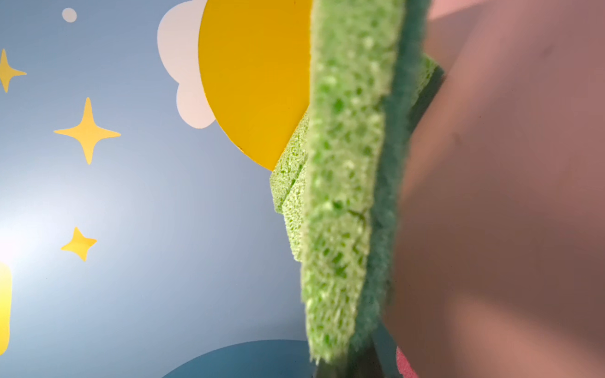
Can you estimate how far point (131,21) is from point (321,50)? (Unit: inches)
About 26.3 in.
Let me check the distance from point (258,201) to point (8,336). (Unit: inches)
About 21.2 in.
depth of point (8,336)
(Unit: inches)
About 28.0 in.
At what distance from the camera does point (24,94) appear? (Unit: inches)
About 23.7 in.
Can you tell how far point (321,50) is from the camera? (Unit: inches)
About 2.4 in.
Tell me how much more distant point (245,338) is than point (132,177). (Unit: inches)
About 5.7 in.
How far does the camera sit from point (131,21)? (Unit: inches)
About 23.4 in.
